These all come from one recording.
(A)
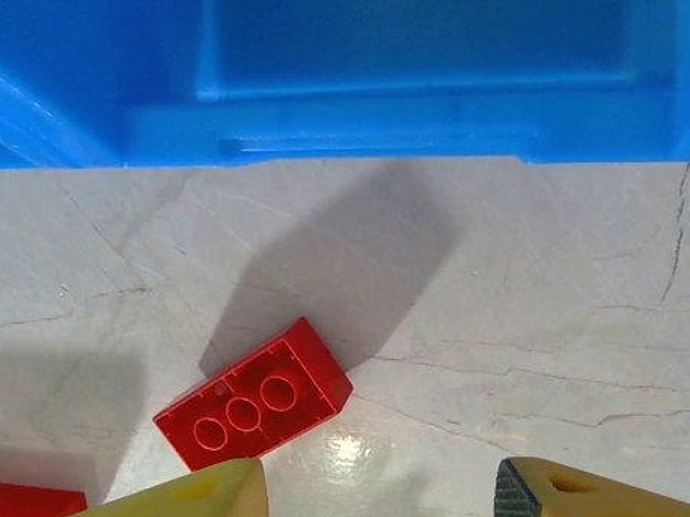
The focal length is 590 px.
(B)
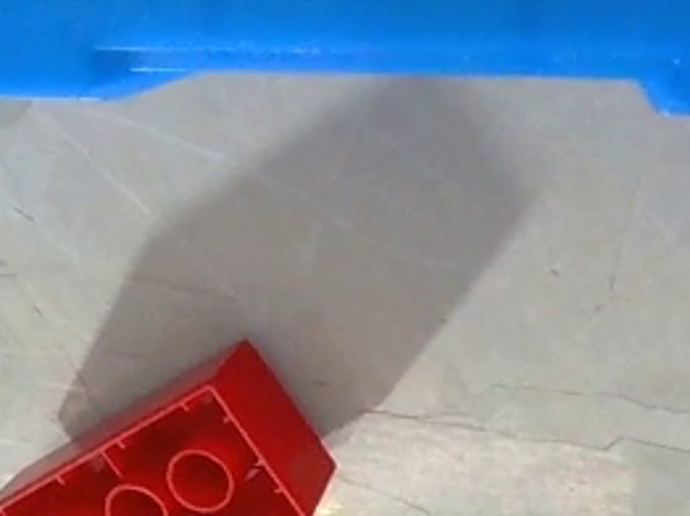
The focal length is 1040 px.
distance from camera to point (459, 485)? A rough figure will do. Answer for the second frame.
0.21 m
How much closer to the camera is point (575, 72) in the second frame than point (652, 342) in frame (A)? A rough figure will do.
0.06 m
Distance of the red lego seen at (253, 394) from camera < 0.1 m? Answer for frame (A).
No
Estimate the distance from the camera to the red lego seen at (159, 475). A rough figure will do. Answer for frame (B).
0.20 m
